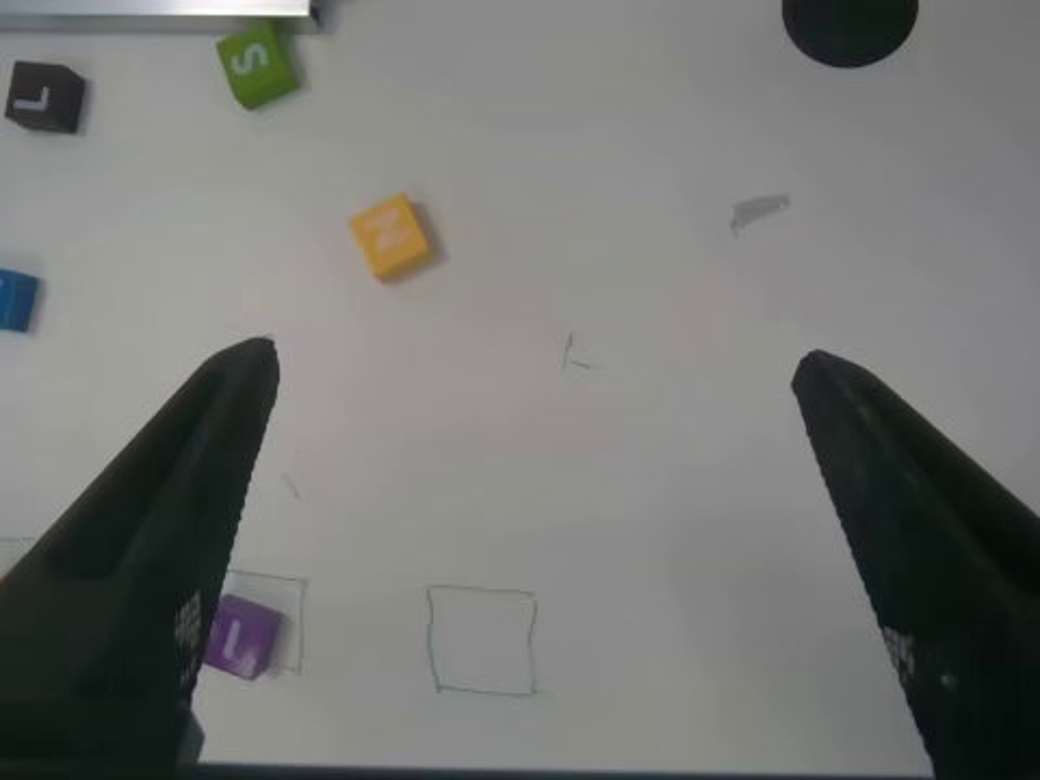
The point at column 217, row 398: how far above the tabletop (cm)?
22.8
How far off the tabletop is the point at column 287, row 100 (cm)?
0.0
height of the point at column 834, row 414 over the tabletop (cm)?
21.0
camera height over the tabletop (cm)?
32.6
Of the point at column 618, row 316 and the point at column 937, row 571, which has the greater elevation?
point at column 937, row 571
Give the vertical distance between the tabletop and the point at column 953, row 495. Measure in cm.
22.9
